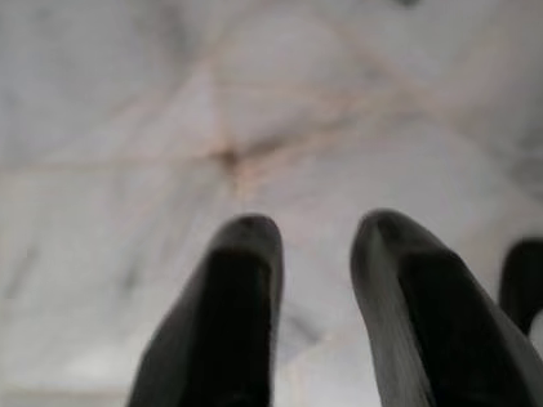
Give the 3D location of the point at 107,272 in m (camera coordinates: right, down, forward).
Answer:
(-0.240, 0.101, 0.782)

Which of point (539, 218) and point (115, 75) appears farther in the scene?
point (115, 75)

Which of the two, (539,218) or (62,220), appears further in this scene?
(62,220)

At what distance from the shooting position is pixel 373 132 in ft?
2.211

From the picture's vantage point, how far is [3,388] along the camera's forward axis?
0.826 meters

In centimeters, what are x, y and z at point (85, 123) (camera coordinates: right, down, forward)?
(-28.8, -12.5, 82.2)

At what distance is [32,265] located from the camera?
824 millimetres

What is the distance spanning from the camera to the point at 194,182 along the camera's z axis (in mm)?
750

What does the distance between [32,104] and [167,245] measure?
33.1 cm

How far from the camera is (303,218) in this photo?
68.6cm

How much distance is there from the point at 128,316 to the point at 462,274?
743 mm

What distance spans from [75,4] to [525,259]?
75.8cm

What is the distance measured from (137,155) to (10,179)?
0.726ft

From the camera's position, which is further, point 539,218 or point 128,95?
point 128,95

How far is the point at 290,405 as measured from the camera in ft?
2.222

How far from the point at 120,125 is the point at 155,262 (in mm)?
218

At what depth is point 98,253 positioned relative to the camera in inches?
31.14

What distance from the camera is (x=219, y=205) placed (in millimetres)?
728

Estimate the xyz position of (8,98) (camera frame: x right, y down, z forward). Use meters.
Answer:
(-0.424, -0.169, 0.853)

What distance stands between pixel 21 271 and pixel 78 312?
0.121 meters

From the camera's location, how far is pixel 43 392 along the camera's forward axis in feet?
2.655
